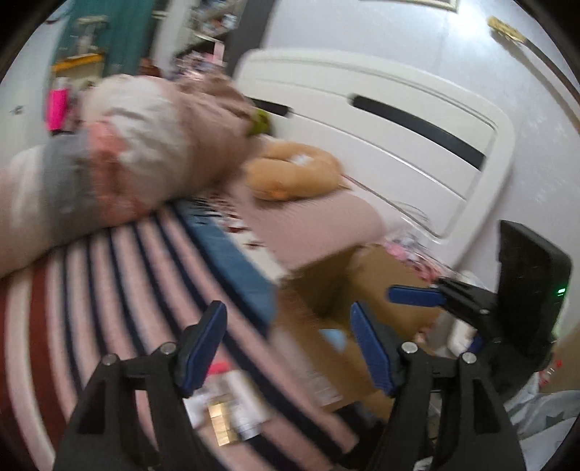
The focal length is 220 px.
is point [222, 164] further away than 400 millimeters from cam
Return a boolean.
True
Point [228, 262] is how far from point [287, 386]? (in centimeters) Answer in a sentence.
The segment joining point [287, 386] and point [228, 262] has a length of 28.5 centimeters.
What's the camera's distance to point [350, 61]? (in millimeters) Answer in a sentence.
In camera coordinates, point [350, 61] has a depth of 637 millimeters.
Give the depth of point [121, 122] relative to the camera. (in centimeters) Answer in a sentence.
The z-distance from the camera to point [121, 122] is 34.1 centimeters.
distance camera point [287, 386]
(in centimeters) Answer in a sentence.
Relative to the camera, point [287, 386] sits at a depth of 29.4 centimeters.
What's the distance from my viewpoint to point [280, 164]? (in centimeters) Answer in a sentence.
Along the camera's viewing axis, point [280, 164] is 56.0 centimeters out.
